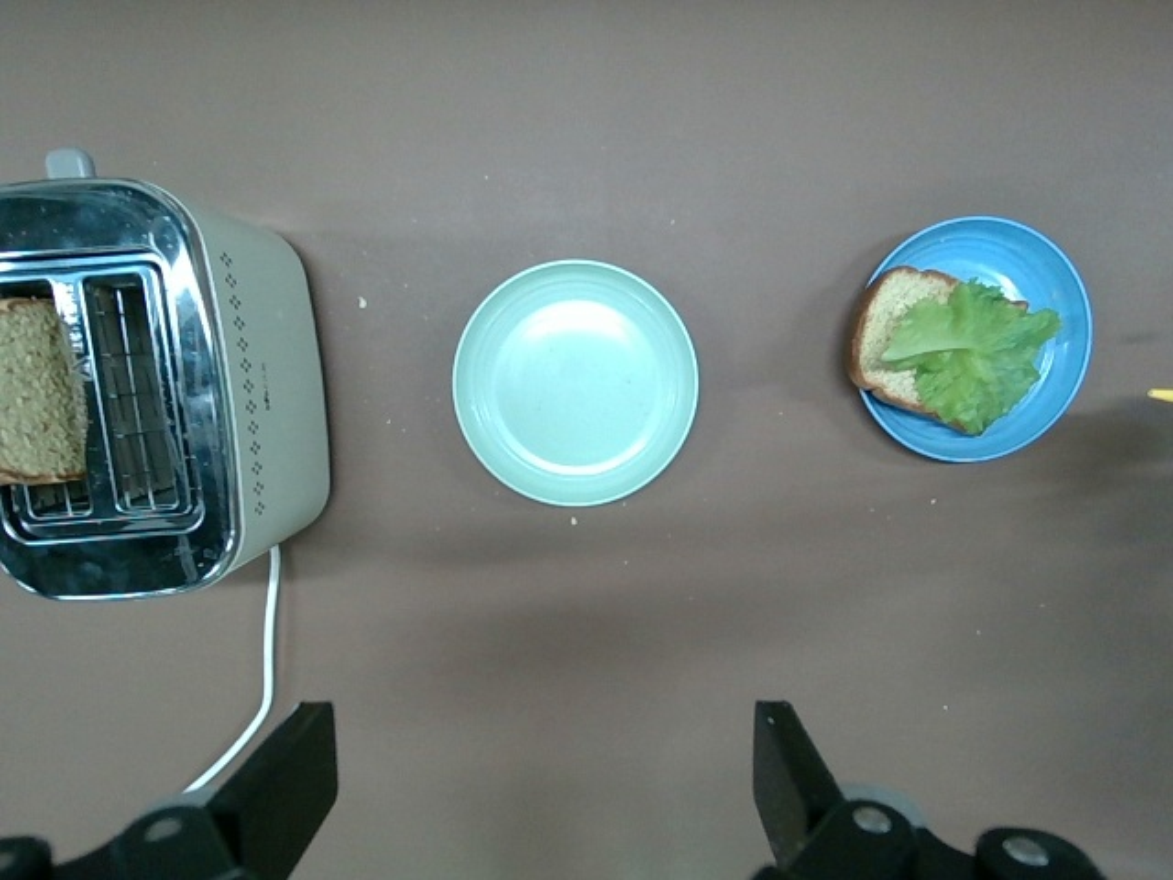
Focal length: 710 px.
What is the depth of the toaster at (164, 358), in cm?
42.0
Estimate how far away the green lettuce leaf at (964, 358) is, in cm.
53.8
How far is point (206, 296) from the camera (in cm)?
41.2
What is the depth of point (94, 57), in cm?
55.4
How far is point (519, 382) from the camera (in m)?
0.58
